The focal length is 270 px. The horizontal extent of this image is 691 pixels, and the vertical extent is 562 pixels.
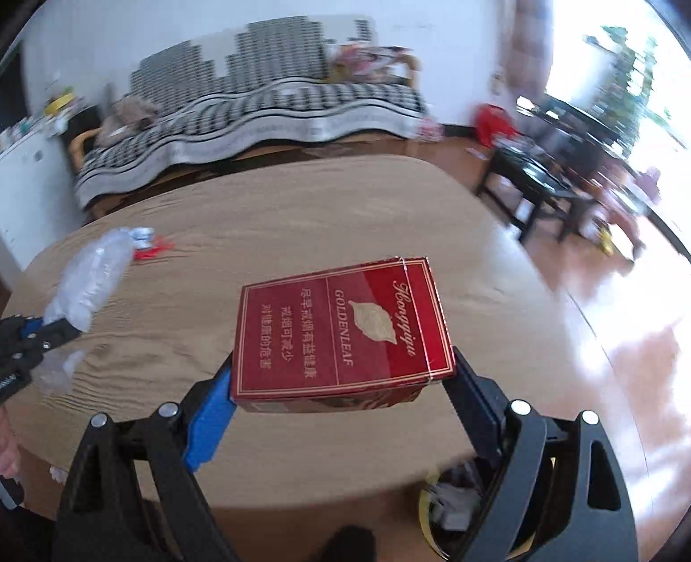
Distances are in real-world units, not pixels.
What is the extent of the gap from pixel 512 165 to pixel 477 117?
3.890ft

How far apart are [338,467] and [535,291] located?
0.288m

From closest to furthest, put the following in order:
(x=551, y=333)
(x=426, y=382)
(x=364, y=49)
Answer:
(x=426, y=382) < (x=551, y=333) < (x=364, y=49)

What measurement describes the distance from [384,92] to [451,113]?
113.9 cm

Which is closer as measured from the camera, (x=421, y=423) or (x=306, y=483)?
(x=306, y=483)

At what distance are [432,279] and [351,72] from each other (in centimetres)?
130.5

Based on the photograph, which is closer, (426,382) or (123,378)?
(426,382)

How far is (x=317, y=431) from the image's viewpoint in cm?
19.1

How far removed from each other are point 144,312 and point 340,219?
0.939 ft

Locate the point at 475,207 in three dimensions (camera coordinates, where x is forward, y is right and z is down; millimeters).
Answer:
(388, 205, -116)

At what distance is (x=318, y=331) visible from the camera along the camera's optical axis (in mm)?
103

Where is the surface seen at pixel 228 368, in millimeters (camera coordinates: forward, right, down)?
(97, -46, 34)

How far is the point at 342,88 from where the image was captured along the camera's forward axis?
912 millimetres

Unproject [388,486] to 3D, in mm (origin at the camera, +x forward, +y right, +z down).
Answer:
(160, 32, 152)

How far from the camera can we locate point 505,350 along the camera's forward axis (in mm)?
229

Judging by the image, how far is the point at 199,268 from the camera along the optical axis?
1.032 feet

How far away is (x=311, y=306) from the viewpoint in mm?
110

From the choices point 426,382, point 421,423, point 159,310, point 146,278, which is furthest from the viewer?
point 146,278

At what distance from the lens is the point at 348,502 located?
15.2 cm

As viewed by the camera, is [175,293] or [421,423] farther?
[175,293]

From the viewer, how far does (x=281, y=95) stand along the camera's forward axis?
89.5 cm

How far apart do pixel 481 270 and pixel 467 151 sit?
176.4 cm

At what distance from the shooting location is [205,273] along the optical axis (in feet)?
1.010
